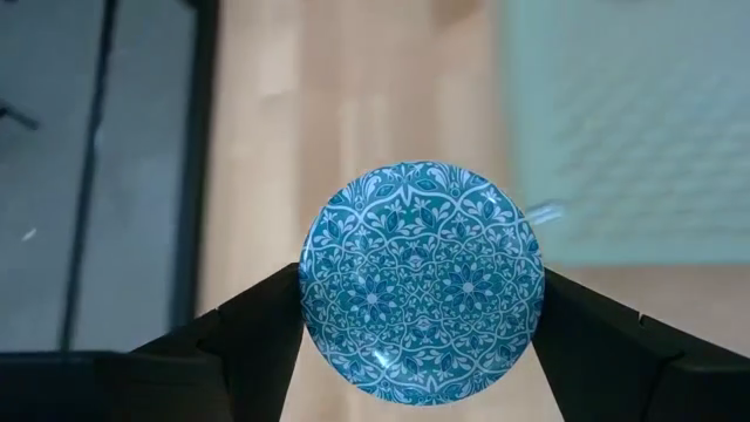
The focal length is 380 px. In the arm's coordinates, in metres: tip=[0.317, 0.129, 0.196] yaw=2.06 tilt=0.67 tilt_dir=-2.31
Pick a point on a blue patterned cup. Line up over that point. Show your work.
Blue patterned cup: at (423, 283)
Spot straight below the gripper: (413, 281)
Offset right in the picture: about 0.005 m
Offset up in the picture: about -0.003 m
Picture right, in the arm's axes = (cos(yaw), sin(yaw)) = (cos(2.06), sin(2.06)) = (-0.470, 0.883)
Picture up, in the arm's axes = (-sin(yaw), cos(yaw)) = (-0.883, -0.470)
Move = offset right * picture right + offset up * picture up = 0.005 * (-0.470, 0.883) + (-0.003) * (-0.883, -0.470) = (0.000, 0.006) m
Goal = tip + move = (0.317, 0.129) + (0.000, 0.006) = (0.317, 0.135) m
Distance to move = sqrt(0.000^2 + 0.006^2) = 0.006 m
Lined up before moving (within 0.02 m)? 0.006 < 0.02, so yes
